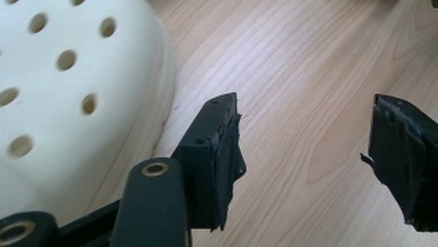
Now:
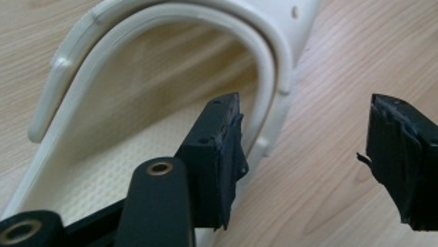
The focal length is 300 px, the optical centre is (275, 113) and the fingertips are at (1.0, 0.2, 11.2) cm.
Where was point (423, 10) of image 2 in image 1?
[319, 26]
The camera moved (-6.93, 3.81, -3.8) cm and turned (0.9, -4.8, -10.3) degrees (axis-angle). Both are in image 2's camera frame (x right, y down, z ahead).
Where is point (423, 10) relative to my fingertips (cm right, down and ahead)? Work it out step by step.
In image 1: (319, 26)
Lens distortion: small
With the camera's turn undone = (319, 26) rotated by (-0.9, 4.8, 10.3) degrees = (359, 41)
Disparity in x = 359 - 423 = -64 px
Pixels from centre = 359 - 275 = 84 px
Depth = (focal length · move right - pixels from centre · move ahead) / disparity = (300 · (-6.93) - 84 · (-3.8)) / (-64) = (-2079 - (-319.2)) / (-64) = -1759.8 / (-64) = 27.5 cm
Right of the camera = (x - centre x) · depth / focal length = (423 - 275) · 27.5 / 300 = 13.6 cm
Down from the camera = (y - centre y) · depth / focal length = (10 - 113) · 27.5 / 300 = -9.4 cm
Offset = (right, down, depth) - fingertips = (13.6, -9.4, 27.5) - (1.0, 0.2, 11.2) = (12.6, -9.6, 16.3) cm
Between the fingers? no
